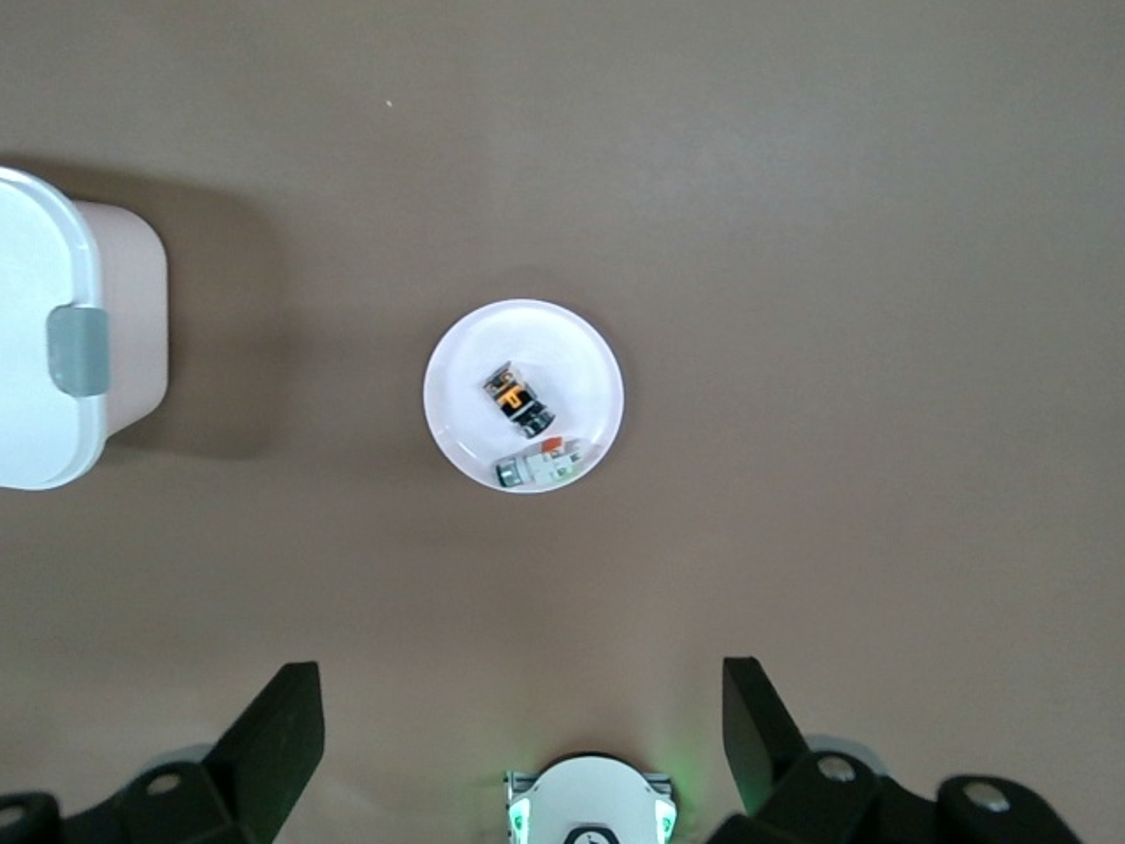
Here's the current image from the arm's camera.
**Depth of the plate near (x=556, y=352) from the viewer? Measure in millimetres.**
Approximately 628 mm

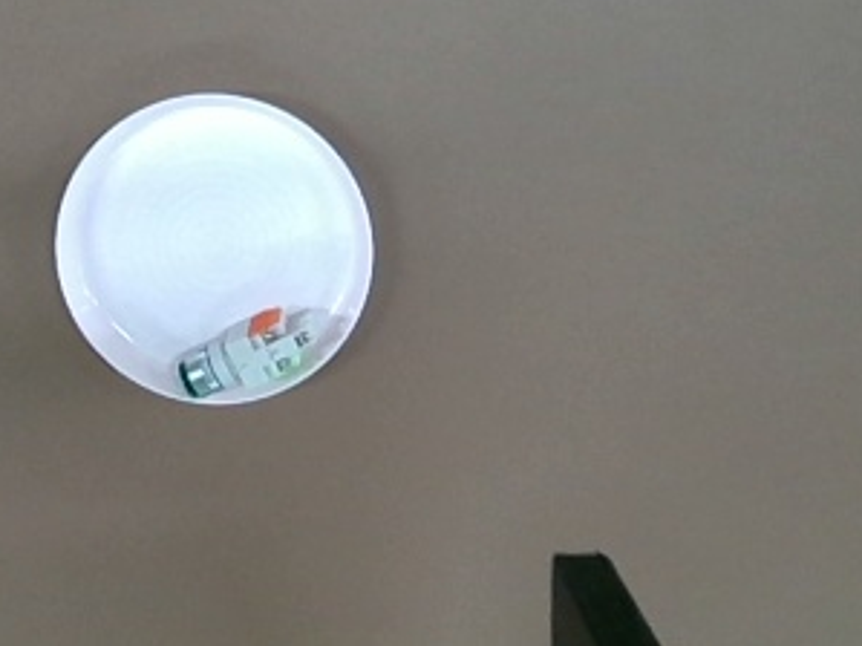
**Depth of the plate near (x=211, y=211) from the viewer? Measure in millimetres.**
Approximately 653 mm

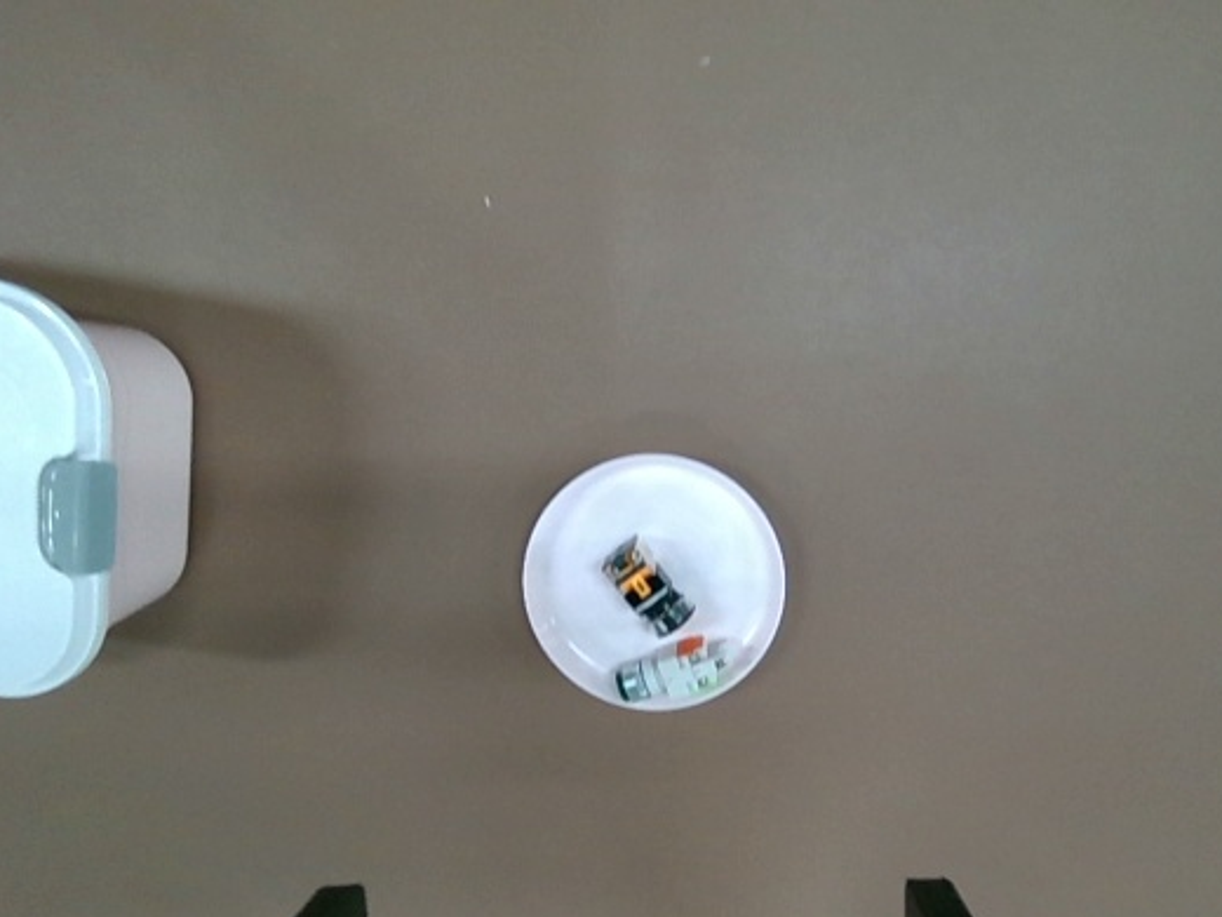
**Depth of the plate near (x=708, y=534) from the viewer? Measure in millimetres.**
Approximately 641 mm

